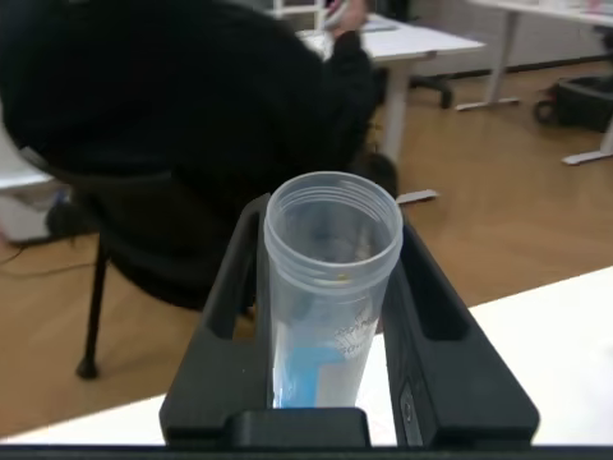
Say the depth of point (605, 174). Give it in feet. Digits only.
7.2
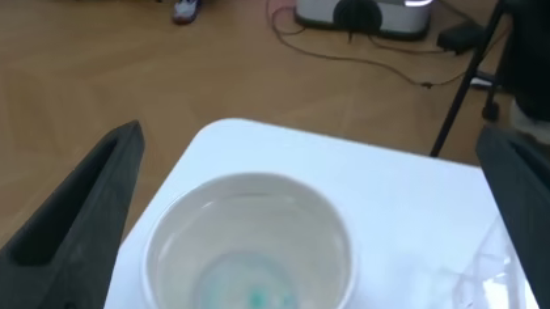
Say the depth of point (77, 16). Give it in feet. Digits only.
6.5
